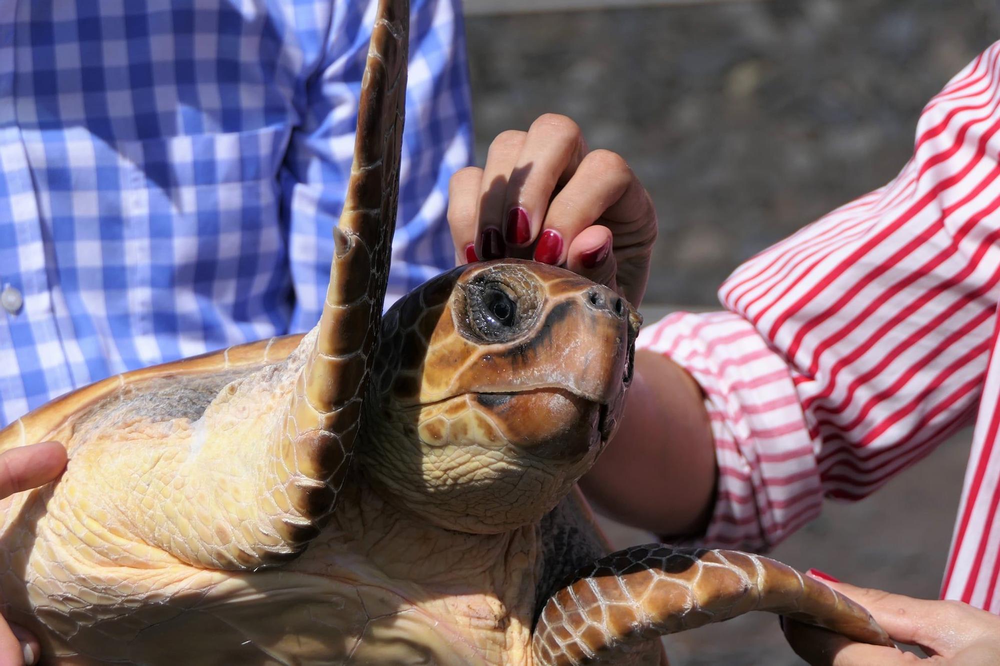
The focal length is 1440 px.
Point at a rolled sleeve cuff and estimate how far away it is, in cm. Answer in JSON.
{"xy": [746, 428], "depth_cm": 72.3}
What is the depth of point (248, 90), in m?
0.716
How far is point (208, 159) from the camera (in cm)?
70.9
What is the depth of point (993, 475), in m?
0.641
